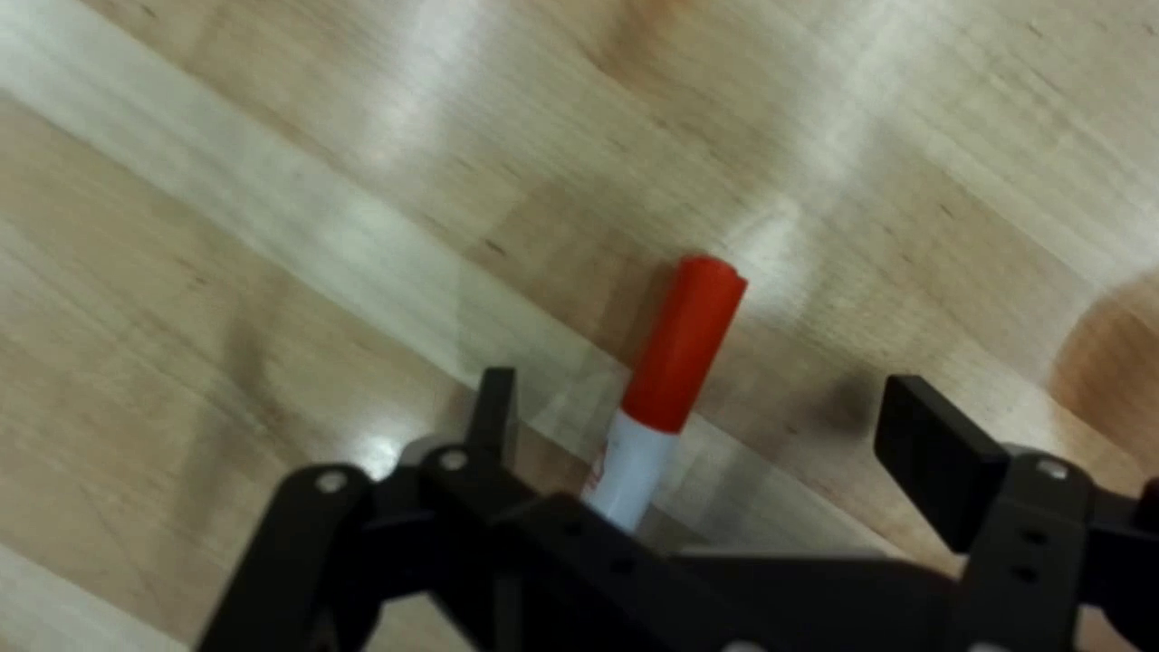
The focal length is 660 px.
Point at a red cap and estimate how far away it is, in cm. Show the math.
Pixel: (702, 302)
Endpoints: (648, 425), (719, 260)
Span in the image = √((719 - 648)² + (425 - 260)²) = 180 px
Real span ≈ 4.2 cm
Depth = focal length · real span / span in the image = 660 · 4.2 / 180 = 15.4 cm
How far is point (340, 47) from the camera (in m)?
0.151
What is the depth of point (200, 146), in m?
0.156
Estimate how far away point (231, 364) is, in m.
0.167
